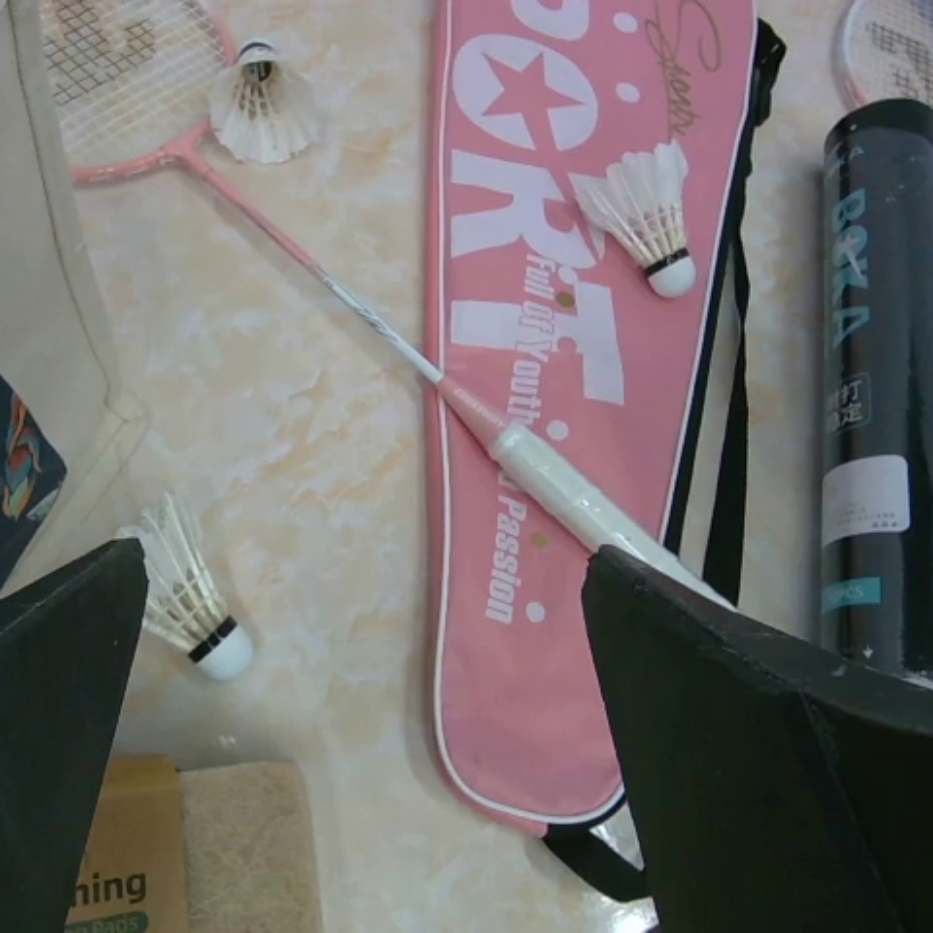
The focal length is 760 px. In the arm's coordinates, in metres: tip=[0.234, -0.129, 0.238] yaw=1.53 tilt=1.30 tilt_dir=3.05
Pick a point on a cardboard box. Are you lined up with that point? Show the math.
Cardboard box: at (131, 885)
Spot straight below the gripper: (282, 707)
Offset right in the image: about -0.054 m
Offset up in the image: about -0.068 m
Image right, in the arm's axes = (cos(yaw), sin(yaw)) = (cos(1.53), sin(1.53)) = (0.041, 0.999)
Image up, in the arm's axes = (-sin(yaw), cos(yaw)) = (-0.999, 0.041)
Move = offset right * image right + offset up * image up = -0.054 * (0.041, 0.999) + (-0.068) * (-0.999, 0.041) = (0.066, -0.057) m
Target = tip + move = (0.234, -0.129) + (0.066, -0.057) = (0.300, -0.186) m
Length of the move = sqrt(0.066^2 + (-0.057)^2) = 0.087 m
Lined up (within 0.02 m)? 0.087 >= 0.02, so no
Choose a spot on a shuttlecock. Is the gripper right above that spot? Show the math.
Shuttlecock: at (636, 203)
Spot straight below the gripper: (282, 707)
Offset right in the image: about 0.191 m
Offset up in the image: about 0.279 m
Image right, in the arm's axes = (cos(yaw), sin(yaw)) = (cos(1.53), sin(1.53)) = (0.041, 0.999)
Image up, in the arm's axes = (-sin(yaw), cos(yaw)) = (-0.999, 0.041)
Move = offset right * image right + offset up * image up = 0.191 * (0.041, 0.999) + 0.279 * (-0.999, 0.041) = (-0.271, 0.202) m
Target = tip + move = (0.234, -0.129) + (-0.271, 0.202) = (-0.037, 0.073) m
Length of the move = sqrt((-0.271)^2 + 0.202^2) = 0.338 m
Lined up (within 0.02 m)? 0.338 >= 0.02, so no
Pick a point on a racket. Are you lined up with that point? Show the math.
Racket: at (135, 67)
Spot straight below the gripper: (282, 707)
Offset right in the image: about -0.110 m
Offset up in the image: about 0.380 m
Image right, in the arm's axes = (cos(yaw), sin(yaw)) = (cos(1.53), sin(1.53)) = (0.041, 0.999)
Image up, in the arm's axes = (-sin(yaw), cos(yaw)) = (-0.999, 0.041)
Move = offset right * image right + offset up * image up = -0.110 * (0.041, 0.999) + 0.380 * (-0.999, 0.041) = (-0.384, -0.094) m
Target = tip + move = (0.234, -0.129) + (-0.384, -0.094) = (-0.150, -0.223) m
Length of the move = sqrt((-0.384)^2 + (-0.094)^2) = 0.395 m
Lined up (within 0.02 m)? 0.395 >= 0.02, so no
